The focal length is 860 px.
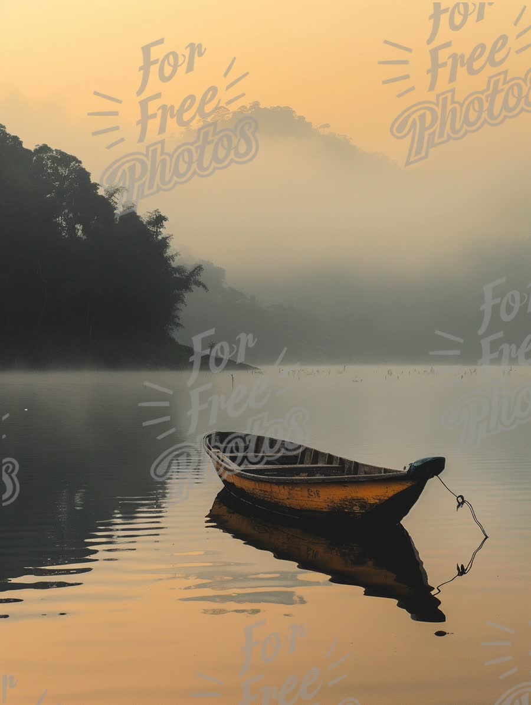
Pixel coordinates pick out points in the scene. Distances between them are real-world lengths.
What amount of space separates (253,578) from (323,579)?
47.2 inches

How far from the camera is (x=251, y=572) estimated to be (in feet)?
49.0

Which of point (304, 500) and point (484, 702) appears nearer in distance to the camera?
point (484, 702)

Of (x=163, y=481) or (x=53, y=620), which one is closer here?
(x=53, y=620)

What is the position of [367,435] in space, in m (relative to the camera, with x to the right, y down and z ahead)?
(4.92, 4.02, 41.44)

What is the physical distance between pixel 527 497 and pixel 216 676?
15.5 meters

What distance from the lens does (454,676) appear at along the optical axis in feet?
34.0

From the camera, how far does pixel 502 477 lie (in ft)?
90.9

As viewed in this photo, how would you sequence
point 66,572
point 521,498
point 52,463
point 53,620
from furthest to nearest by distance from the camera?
1. point 52,463
2. point 521,498
3. point 66,572
4. point 53,620

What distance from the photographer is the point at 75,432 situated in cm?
4022

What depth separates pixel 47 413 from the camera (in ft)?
164

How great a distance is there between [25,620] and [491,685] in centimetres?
629

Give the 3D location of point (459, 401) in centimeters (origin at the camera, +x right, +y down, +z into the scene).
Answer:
(1655, 418, 7319)

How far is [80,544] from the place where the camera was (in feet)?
55.6

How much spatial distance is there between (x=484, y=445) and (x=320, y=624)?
27.3 metres

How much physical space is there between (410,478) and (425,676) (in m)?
6.94

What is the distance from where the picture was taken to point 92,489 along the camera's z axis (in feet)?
79.7

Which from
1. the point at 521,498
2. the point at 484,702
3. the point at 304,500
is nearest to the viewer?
the point at 484,702

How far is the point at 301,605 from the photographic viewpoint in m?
13.0

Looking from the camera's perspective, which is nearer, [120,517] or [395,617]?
[395,617]

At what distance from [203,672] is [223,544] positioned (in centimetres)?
694

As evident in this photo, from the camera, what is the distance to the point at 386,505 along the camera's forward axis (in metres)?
17.7

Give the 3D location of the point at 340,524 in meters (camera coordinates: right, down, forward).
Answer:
(1.62, 3.71, 18.47)
